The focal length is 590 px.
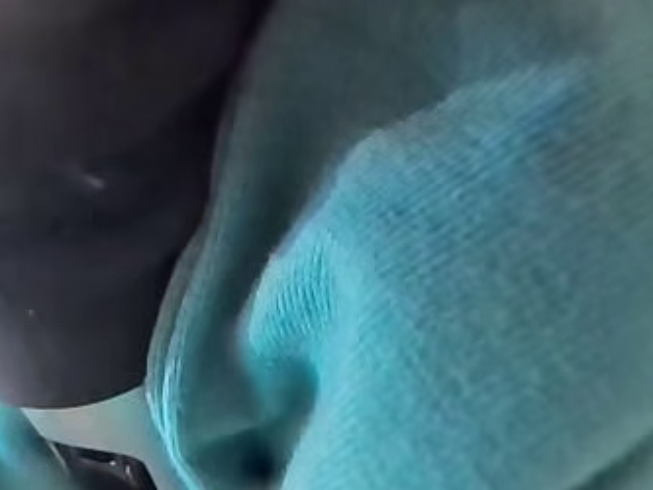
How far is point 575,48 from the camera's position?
53 mm

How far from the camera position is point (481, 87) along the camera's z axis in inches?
2.22

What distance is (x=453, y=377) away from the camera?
52 mm

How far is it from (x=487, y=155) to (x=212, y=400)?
1.65 inches

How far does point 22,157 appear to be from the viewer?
6.1 cm

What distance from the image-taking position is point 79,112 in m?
0.060

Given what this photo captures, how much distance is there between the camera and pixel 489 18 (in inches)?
2.14

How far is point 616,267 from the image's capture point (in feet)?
0.172

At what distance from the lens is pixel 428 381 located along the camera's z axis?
53 mm

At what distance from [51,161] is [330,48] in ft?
0.103

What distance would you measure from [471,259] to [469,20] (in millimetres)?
22

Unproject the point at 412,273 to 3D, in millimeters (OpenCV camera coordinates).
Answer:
(8, 3, 55)

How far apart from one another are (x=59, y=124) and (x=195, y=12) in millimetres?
18

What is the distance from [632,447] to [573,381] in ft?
0.036

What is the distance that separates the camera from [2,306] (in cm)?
7.0

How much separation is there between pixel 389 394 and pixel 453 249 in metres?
0.014

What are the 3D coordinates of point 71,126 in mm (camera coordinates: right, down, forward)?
(-26, -12, 61)

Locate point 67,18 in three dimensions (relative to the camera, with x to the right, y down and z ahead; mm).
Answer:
(-22, -19, 51)
